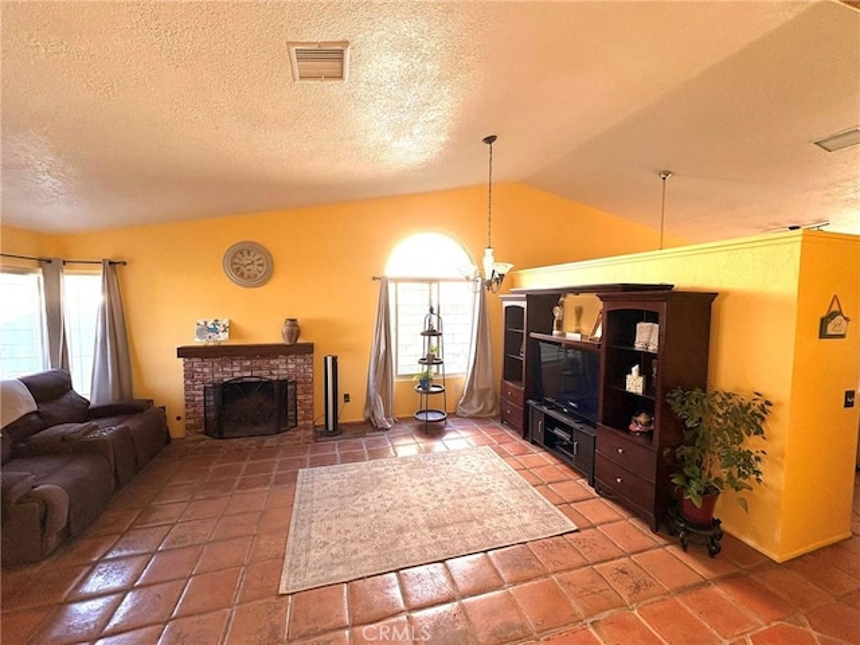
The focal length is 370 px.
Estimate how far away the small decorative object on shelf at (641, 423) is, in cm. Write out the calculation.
Edges: (628, 426), (654, 426)
Actual size ≈ 20.3 cm
Size in pixels = 654 − 628 = 26 px
Depth = focal length × actual size / size in pixels = 370 × 20.3 / 26 = 288.9 cm
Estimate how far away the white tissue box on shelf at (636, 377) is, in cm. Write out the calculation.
Edges: (636, 364), (636, 394)
Actual size ≈ 23.9 cm
Size in pixels = 394 − 364 = 30 px
Depth = focal length × actual size / size in pixels = 370 × 23.9 / 30 = 294.8 cm
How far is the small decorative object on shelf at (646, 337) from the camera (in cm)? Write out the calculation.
Edges: (647, 322), (647, 350)
Actual size ≈ 22.1 cm
Size in pixels = 350 − 322 = 28 px
Depth = focal length × actual size / size in pixels = 370 × 22.1 / 28 = 292.0 cm
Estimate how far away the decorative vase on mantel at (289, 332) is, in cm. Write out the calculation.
Edges: (291, 317), (291, 344)
Actual size ≈ 32.5 cm
Size in pixels = 344 − 317 = 27 px
Depth = focal length × actual size / size in pixels = 370 × 32.5 / 27 = 445.4 cm
